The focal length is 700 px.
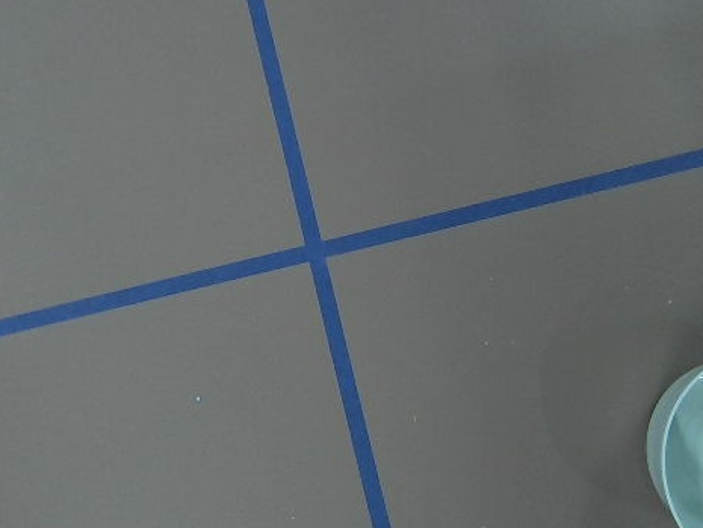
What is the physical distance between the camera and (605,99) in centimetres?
42.3

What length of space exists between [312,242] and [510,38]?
0.170 meters

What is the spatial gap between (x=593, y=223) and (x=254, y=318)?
206 mm

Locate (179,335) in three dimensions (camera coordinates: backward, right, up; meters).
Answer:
(-0.409, -0.102, -0.042)

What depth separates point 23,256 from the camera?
40.8 centimetres

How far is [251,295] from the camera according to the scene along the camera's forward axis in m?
0.411

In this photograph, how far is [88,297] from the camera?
40.8cm

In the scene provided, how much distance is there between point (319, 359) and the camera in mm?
410

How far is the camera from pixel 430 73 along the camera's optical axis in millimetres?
421

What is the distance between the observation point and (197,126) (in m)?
0.415

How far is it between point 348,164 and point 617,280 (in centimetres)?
17.1

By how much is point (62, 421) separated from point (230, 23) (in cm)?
25.7

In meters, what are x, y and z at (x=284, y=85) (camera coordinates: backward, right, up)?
(-0.419, -0.040, 0.107)

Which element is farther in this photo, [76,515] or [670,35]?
[670,35]

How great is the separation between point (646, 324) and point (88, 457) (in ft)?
1.093

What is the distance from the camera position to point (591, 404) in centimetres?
41.4

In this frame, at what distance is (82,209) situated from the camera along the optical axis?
0.411 meters

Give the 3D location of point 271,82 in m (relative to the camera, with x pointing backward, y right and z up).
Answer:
(-0.418, -0.048, 0.109)

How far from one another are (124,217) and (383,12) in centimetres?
19.8
